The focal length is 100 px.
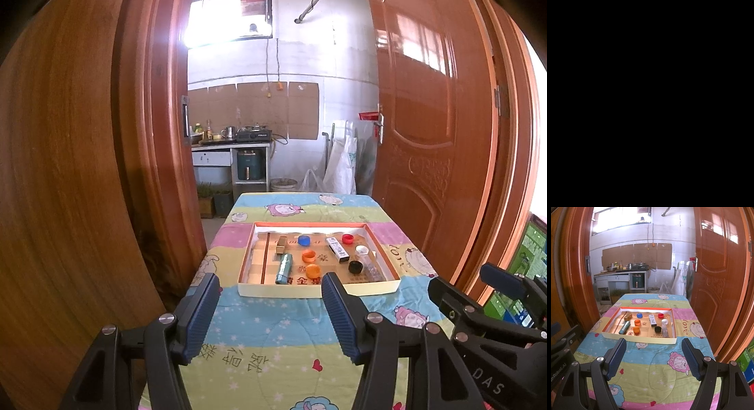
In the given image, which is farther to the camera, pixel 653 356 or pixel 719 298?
pixel 719 298

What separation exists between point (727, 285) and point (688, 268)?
69.80 inches

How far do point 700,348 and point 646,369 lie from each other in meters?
0.215

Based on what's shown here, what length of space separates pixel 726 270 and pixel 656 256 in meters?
1.865

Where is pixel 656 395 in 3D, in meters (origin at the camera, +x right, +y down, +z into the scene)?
(0.008, 0.222, 0.172)

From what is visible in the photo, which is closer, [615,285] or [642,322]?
[642,322]

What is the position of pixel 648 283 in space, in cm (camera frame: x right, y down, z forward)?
(-9.2, -59.0, 224.7)

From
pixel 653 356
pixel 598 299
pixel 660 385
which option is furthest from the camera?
pixel 598 299

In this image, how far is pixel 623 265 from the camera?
7.097 feet

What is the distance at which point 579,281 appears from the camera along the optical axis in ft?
1.051

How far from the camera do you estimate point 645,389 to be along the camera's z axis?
188mm

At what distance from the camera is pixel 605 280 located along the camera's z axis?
6.097ft

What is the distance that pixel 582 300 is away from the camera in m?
0.355

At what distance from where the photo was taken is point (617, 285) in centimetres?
218.1

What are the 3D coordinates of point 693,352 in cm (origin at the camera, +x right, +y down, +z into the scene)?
(4.0, 4.2, 8.0)

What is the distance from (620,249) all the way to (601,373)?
8.458 feet

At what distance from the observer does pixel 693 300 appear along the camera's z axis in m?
1.160

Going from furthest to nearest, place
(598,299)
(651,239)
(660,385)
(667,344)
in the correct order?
(598,299) > (651,239) > (667,344) > (660,385)

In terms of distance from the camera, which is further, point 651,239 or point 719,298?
point 651,239

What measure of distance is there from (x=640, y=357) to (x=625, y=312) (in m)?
0.319

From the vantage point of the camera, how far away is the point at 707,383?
4.1 cm

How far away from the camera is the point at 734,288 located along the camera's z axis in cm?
42.0

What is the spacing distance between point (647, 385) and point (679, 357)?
14.2 centimetres
